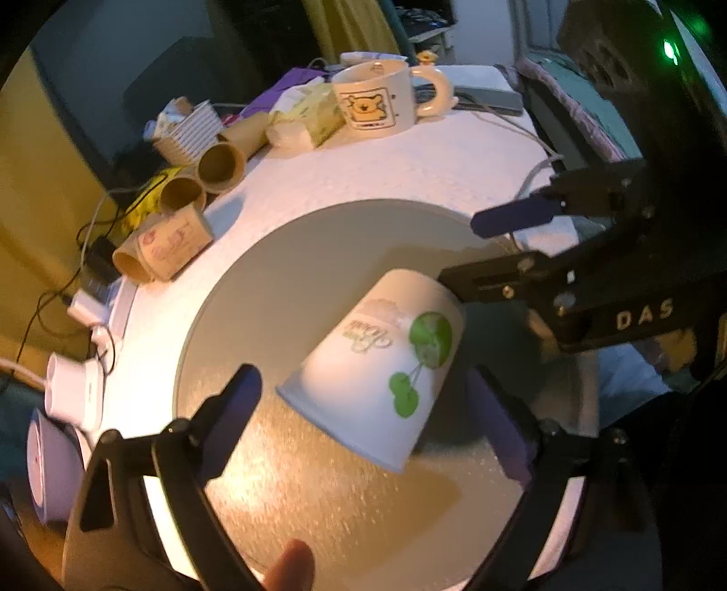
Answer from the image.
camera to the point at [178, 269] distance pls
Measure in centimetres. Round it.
Somewhere near 28 cm.
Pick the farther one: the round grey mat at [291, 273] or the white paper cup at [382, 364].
That would be the round grey mat.
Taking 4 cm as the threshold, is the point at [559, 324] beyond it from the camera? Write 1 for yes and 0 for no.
1
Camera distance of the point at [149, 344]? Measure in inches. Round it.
Somewhere near 10 in.
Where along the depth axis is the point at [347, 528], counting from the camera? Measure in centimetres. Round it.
I'd say 12 cm.
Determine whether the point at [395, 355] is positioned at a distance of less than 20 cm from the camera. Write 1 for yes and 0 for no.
1
